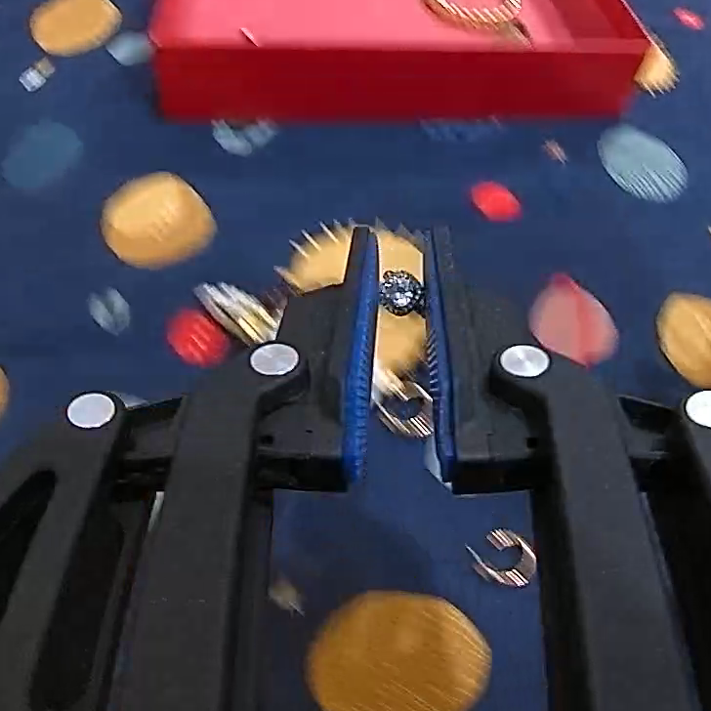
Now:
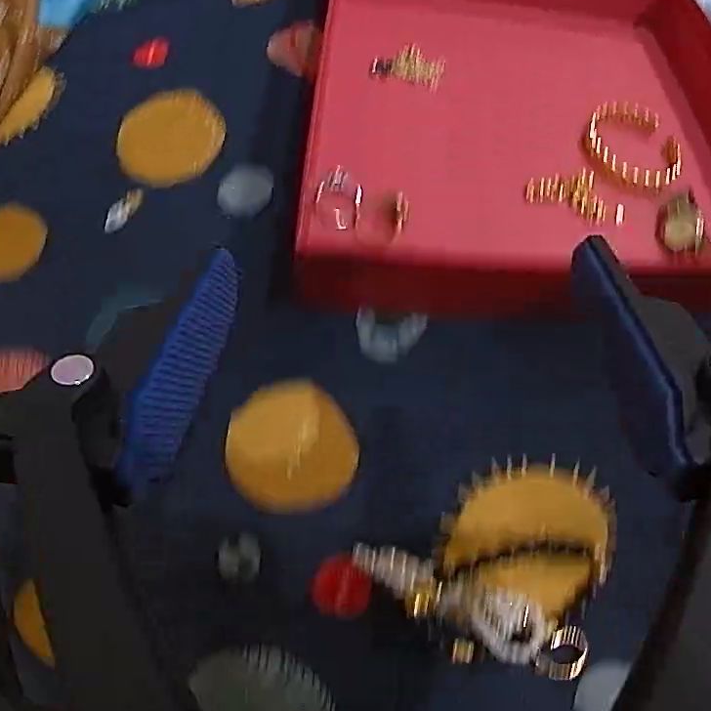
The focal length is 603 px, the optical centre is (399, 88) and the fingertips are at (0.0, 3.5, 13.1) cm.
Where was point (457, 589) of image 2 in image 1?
[285, 319]
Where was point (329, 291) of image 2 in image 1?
[192, 106]
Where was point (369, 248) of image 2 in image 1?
[221, 42]
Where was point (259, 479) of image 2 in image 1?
[128, 244]
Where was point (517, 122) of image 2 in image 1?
out of view
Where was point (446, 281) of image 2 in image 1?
[292, 87]
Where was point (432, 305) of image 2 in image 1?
[280, 112]
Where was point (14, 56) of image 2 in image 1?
out of view
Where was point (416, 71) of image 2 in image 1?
out of view
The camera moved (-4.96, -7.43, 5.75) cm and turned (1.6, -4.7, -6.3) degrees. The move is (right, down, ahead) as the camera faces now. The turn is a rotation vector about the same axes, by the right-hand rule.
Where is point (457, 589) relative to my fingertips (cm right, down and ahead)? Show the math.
Match in image 1: (285, 319)
Lens distortion: too large to triangulate
Depth by eye ≈ 14.2 cm
Right of the camera ≈ 1.8 cm
Down from the camera ≈ 16.0 cm
Offset = (right, down, depth) − fingertips = (1.8, 16.0, 14.2) − (0.0, 3.5, 13.1) = (1.8, 12.5, 1.1) cm
Would the fingertips close on that exact spot? no
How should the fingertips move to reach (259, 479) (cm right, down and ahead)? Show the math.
Match in image 1: (128, 244)
Lens distortion: too large to triangulate
Depth by eye ≈ 17.0 cm
Right of the camera ≈ -4.8 cm
Down from the camera ≈ 13.3 cm
Offset = (right, down, depth) − fingertips = (-4.8, 13.3, 17.0) − (0.0, 3.5, 13.1) = (-4.8, 9.8, 3.9) cm
Would the fingertips close on that exact spot? no
